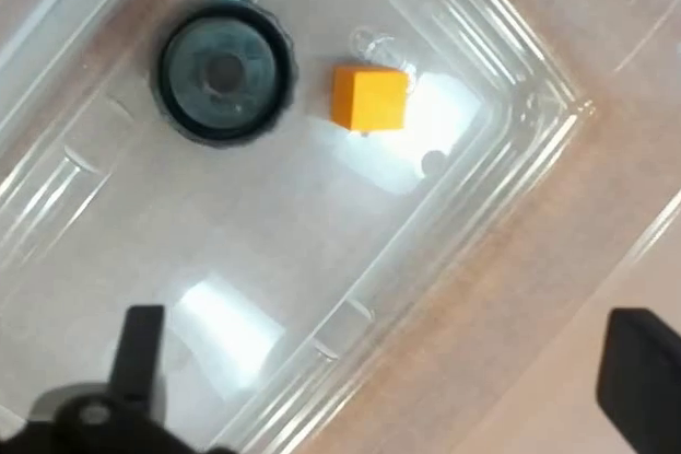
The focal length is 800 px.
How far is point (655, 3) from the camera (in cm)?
29.3
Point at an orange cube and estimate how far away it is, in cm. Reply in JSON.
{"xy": [371, 101], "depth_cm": 34.1}
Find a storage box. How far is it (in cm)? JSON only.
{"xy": [152, 247], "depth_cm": 36.8}
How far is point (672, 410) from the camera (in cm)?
13.5
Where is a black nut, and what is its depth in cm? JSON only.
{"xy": [245, 104], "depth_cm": 34.2}
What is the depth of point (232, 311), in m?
0.39
